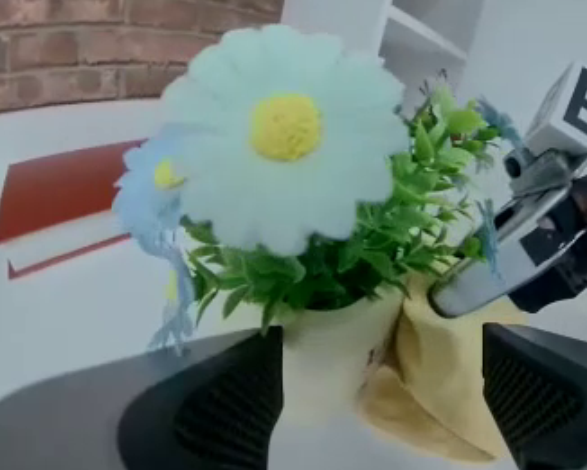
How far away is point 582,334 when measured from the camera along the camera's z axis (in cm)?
17.7

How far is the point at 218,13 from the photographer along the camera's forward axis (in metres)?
0.412

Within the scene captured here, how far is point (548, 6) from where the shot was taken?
0.750 feet

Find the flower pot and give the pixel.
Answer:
(332,359)

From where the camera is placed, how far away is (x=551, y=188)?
0.108m

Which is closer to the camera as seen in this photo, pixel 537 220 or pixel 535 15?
pixel 537 220

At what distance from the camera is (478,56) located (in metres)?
0.358

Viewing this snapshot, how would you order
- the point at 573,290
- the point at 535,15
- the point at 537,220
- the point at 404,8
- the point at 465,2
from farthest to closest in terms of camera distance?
1. the point at 404,8
2. the point at 465,2
3. the point at 535,15
4. the point at 573,290
5. the point at 537,220

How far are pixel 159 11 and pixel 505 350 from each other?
57.6cm

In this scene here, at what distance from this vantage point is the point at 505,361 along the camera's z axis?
0.202ft

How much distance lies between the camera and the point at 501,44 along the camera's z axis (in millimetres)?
317

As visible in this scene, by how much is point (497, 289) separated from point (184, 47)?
560 millimetres

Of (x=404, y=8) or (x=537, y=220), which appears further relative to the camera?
(x=404, y=8)

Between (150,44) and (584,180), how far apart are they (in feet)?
1.905

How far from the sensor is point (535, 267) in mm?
109

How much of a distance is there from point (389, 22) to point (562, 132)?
28.8 centimetres

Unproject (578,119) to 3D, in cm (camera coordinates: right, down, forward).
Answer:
(15.1, -6.1, 8.5)

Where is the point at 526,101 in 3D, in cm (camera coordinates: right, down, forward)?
(39.9, -23.5, 32.3)
